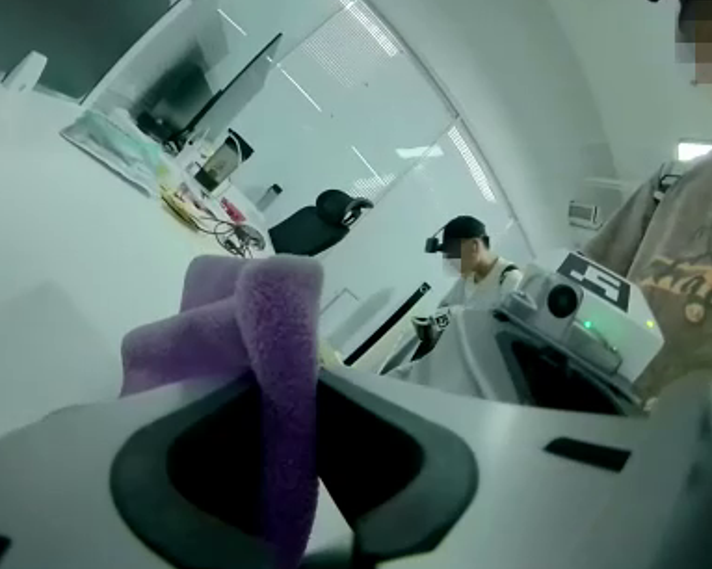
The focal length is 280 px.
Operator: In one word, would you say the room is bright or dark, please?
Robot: Bright
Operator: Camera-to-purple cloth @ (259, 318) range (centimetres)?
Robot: 9.1
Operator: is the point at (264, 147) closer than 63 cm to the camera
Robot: no
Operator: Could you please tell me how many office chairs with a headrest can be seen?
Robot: There is one office chair with a headrest.
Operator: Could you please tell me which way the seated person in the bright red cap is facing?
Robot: The cap is black, not red.
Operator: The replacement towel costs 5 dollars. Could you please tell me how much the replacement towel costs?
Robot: The replacement towel costs 5 dollars.
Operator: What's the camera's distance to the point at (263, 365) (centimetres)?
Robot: 9.1
